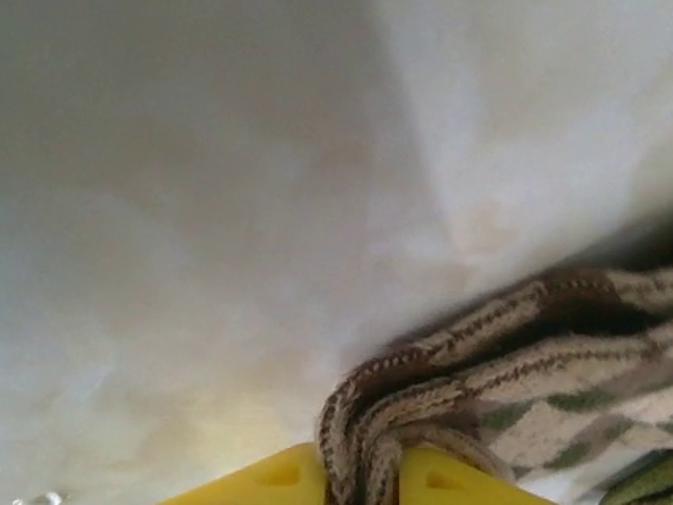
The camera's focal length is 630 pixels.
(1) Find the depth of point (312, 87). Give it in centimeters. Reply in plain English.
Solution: It's 5.2cm away.
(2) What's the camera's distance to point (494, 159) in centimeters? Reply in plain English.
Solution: About 6.7cm from the camera.
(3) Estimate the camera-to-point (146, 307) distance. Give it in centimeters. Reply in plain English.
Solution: It's roughly 6.5cm from the lens.
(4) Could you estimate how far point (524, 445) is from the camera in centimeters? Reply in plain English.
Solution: 11.3cm, roughly.
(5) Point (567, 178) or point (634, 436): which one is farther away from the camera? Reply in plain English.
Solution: It's point (634, 436).
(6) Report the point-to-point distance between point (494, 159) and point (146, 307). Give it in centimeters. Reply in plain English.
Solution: It comes to 4.0cm.
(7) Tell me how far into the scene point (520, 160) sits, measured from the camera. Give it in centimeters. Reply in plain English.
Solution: About 6.9cm.
